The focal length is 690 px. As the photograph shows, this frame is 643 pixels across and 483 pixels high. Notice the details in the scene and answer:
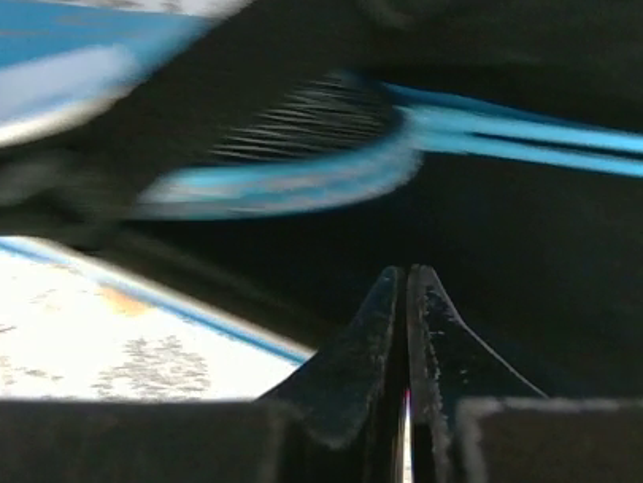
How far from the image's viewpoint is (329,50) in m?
0.125

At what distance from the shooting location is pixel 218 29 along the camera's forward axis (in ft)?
0.395

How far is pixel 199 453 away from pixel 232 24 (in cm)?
10.0

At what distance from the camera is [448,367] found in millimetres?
87

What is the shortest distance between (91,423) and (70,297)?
0.327 m

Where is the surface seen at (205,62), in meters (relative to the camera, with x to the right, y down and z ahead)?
(-0.020, -0.031, 0.120)

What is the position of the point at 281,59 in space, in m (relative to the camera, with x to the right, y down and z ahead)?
(-0.007, -0.033, 0.124)

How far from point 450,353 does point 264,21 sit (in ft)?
0.222

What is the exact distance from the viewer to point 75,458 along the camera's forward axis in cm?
3.4

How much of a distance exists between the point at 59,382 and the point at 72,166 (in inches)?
9.94

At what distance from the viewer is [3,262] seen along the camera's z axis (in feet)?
1.122

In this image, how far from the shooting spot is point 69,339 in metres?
0.344

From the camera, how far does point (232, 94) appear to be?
0.403 ft

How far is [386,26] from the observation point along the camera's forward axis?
125 mm

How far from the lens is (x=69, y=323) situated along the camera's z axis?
1.129 ft

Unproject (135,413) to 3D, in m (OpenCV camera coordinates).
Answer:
(-0.009, 0.008, 0.036)
